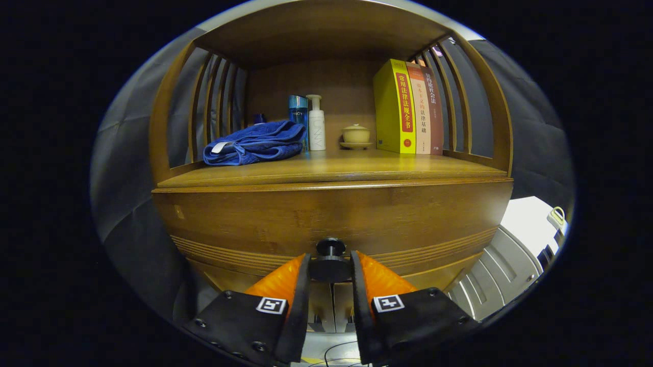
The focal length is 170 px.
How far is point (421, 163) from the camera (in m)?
0.20
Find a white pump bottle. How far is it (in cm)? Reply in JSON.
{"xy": [316, 113], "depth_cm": 42.7}
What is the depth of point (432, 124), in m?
0.31
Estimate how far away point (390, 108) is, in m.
0.35
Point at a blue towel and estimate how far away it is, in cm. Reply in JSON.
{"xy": [268, 141], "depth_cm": 24.4}
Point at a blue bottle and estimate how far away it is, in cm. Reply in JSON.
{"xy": [298, 102], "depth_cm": 39.4}
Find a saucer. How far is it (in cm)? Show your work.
Pixel: (354, 146)
Edge pixels: (341, 145), (370, 146)
Size in the image = sqrt((370 - 341)^2 + (146 - 145)^2) = 29 px
Real size: about 7.7 cm
Distance = focal length * real size / size in the image = 170 * 7.7 / 29 = 45.1 cm
